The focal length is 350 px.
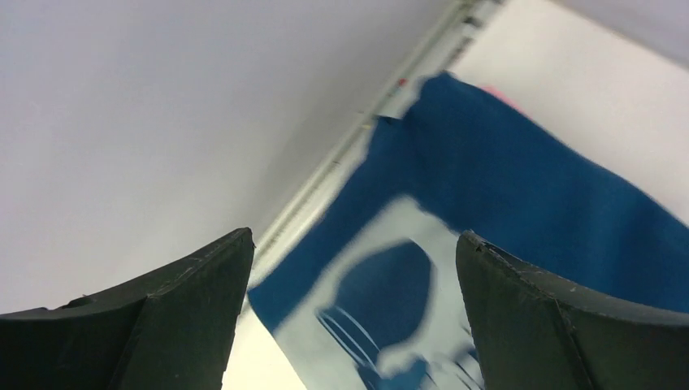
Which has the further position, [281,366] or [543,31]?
[281,366]

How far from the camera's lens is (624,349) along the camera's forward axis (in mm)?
56

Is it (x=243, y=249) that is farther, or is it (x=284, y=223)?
(x=284, y=223)

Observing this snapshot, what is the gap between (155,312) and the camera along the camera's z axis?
79 mm

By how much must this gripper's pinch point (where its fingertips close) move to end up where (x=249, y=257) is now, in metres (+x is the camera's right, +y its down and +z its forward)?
(-0.043, 0.007, 0.002)

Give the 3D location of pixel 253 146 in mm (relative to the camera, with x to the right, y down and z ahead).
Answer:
(-81, -40, 292)

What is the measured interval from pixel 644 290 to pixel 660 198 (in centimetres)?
8.9

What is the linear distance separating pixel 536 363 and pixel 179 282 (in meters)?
0.09

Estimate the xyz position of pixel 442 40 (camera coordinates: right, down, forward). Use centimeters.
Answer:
(9.7, -16.3, 36.9)

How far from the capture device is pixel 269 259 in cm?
37.4

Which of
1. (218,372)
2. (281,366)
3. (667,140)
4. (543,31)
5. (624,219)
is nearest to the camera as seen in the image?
(218,372)

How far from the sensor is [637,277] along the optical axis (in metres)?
0.21

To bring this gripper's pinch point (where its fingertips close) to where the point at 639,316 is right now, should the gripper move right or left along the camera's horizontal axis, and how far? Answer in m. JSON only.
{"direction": "right", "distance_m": 0.051}

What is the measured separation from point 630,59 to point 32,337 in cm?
38.1

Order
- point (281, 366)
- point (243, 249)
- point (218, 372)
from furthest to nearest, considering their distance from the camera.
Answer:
point (281, 366)
point (243, 249)
point (218, 372)

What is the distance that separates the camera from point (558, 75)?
0.979 ft

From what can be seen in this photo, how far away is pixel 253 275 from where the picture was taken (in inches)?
14.89

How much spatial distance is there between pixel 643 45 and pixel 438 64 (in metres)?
0.17

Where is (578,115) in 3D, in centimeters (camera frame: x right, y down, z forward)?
(18.9, -6.6, 28.9)

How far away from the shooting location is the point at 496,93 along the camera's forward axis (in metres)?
0.31

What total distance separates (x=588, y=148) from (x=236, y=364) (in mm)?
390

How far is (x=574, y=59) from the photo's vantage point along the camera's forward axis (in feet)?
0.97

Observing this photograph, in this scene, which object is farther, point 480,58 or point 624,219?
point 480,58

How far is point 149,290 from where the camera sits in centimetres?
8.3

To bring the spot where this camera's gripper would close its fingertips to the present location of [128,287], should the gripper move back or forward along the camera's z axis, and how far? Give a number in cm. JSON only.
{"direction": "back", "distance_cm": 6.2}

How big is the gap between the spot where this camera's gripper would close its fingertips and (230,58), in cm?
14.9

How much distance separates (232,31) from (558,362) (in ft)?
0.74
